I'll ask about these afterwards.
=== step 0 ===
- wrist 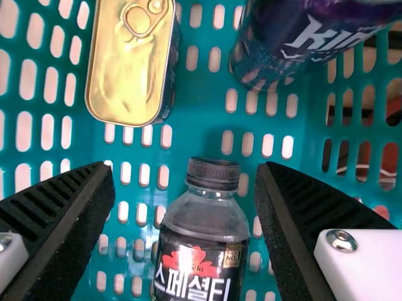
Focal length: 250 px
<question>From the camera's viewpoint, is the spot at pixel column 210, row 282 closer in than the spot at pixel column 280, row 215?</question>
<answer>No</answer>
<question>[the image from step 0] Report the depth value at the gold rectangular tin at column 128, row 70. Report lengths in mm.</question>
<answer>171</answer>
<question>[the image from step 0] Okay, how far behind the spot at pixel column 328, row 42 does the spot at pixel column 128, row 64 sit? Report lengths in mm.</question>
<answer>81</answer>
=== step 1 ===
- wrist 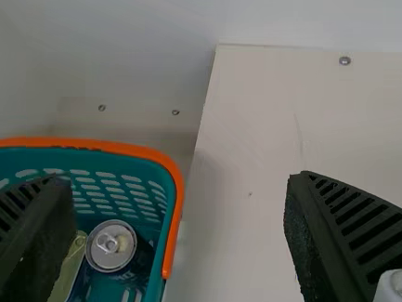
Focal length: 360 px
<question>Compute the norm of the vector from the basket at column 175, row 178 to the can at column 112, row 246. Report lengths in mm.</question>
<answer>99</answer>
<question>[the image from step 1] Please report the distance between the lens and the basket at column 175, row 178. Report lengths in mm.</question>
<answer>350</answer>
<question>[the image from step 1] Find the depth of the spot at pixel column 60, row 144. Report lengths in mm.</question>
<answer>407</answer>
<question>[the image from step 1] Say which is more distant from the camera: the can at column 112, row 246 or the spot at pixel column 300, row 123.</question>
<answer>spot at pixel column 300, row 123</answer>
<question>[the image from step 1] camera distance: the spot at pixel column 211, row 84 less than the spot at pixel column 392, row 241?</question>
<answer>No</answer>
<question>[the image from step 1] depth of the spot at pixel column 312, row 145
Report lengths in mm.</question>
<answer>413</answer>
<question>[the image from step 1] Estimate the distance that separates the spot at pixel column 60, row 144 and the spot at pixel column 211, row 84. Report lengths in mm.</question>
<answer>200</answer>
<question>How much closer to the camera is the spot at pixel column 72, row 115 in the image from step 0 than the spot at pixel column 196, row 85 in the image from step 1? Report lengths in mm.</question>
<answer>397</answer>
